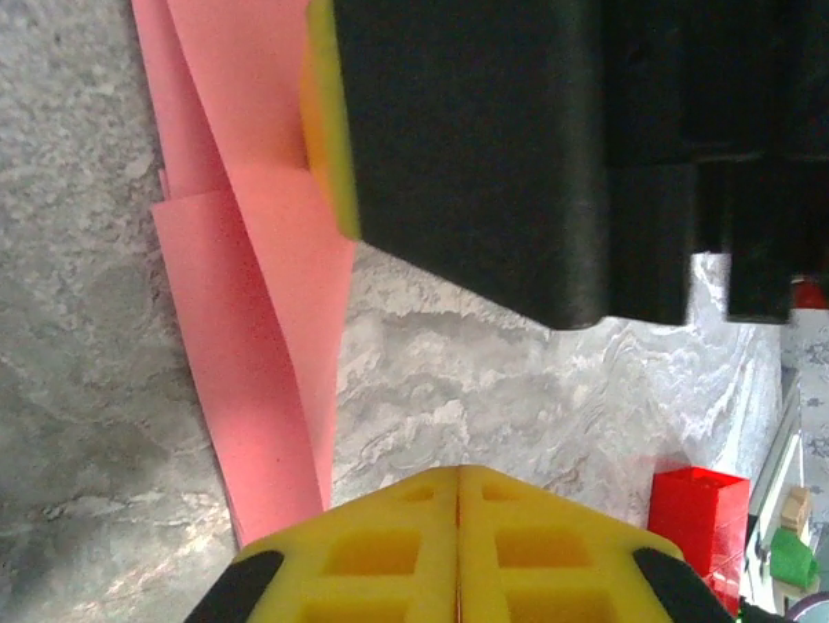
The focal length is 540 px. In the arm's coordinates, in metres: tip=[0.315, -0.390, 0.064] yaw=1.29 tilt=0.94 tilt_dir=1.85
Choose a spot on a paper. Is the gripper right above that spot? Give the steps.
Paper: pixel (222, 24)
Spot straight below the gripper: (319, 451)
Gap right in the image: about -0.023 m
Gap up in the image: about 0.085 m
Image right, in the arm's axes = (cos(yaw), sin(yaw)) = (cos(1.29), sin(1.29)) = (0.277, 0.961)
Image up, in the arm's axes = (-sin(yaw), cos(yaw)) = (-0.961, 0.277)
Move = gap right * image right + gap up * image up = -0.023 * (0.277, 0.961) + 0.085 * (-0.961, 0.277) = (-0.088, 0.001) m
Goal = tip + move = (0.315, -0.390) + (-0.088, 0.001) = (0.227, -0.389) m
Distance to move = sqrt((-0.088)^2 + 0.001^2) = 0.088 m
Lined up (within 0.02 m)? 0.088 >= 0.02, so no
